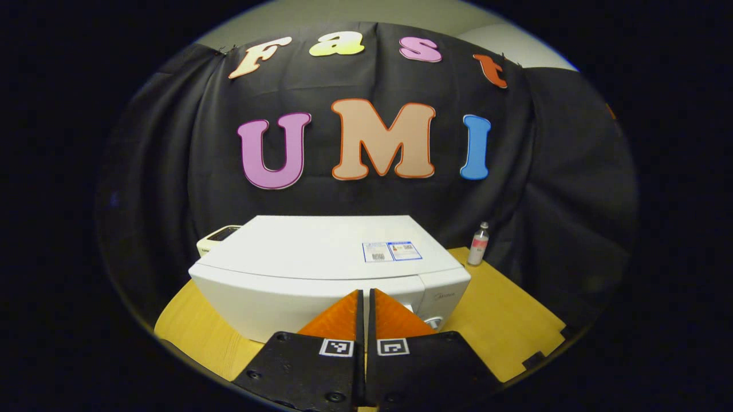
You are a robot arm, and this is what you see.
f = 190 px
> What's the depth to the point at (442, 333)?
The depth is 6.6cm.
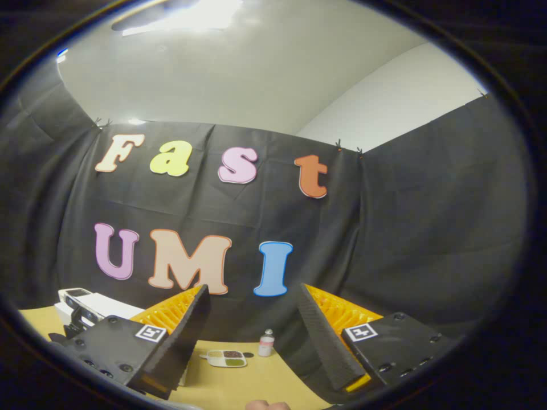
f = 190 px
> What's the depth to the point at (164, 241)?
The depth is 66.2cm.
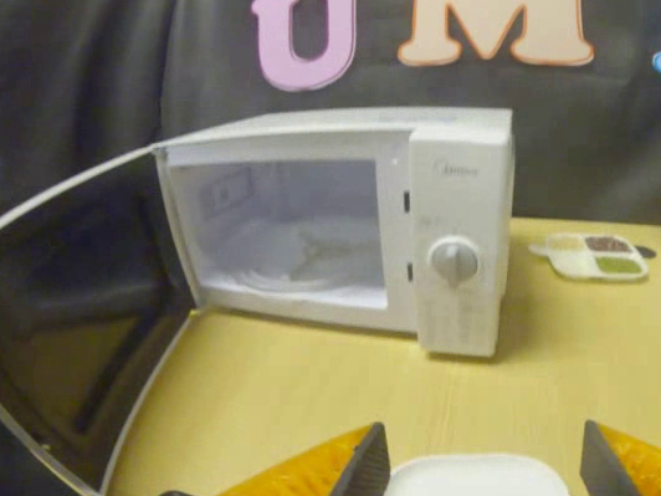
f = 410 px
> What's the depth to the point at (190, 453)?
The depth is 32.8cm.
